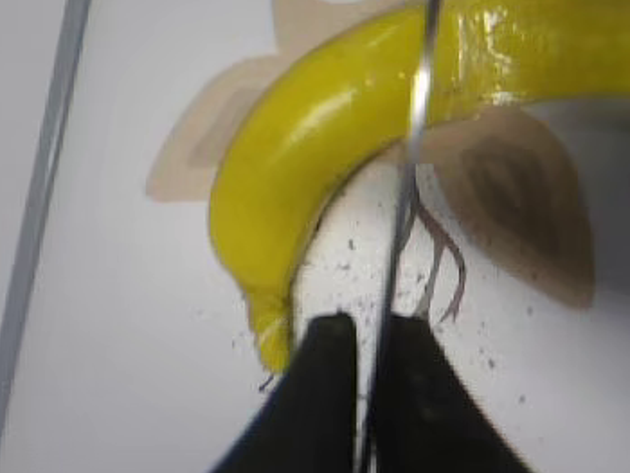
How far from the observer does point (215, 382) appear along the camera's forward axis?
0.985 ft

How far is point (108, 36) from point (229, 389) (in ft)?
0.40

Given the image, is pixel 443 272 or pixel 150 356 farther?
pixel 150 356

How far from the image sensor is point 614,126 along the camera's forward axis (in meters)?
0.26

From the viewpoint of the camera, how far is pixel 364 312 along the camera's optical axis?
0.929ft

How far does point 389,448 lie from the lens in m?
0.10

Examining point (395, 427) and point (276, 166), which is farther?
point (276, 166)

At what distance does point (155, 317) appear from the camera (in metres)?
0.30

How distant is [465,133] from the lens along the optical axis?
0.873 ft

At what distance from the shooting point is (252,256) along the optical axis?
0.873 feet

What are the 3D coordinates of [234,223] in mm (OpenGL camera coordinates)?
(-24, 4, -262)

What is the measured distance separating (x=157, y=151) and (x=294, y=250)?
6.1cm

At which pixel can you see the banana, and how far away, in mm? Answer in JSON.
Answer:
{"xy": [582, 44], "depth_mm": 227}

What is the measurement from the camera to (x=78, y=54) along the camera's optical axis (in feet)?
0.97

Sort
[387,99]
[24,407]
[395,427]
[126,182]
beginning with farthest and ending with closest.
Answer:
[24,407]
[126,182]
[387,99]
[395,427]

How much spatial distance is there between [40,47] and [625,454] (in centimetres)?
22.9

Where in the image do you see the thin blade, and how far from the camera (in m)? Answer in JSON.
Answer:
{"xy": [416, 105], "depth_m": 0.241}

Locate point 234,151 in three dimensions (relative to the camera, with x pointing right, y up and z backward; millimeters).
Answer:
(-23, 25, -256)

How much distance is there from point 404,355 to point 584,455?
0.19 metres
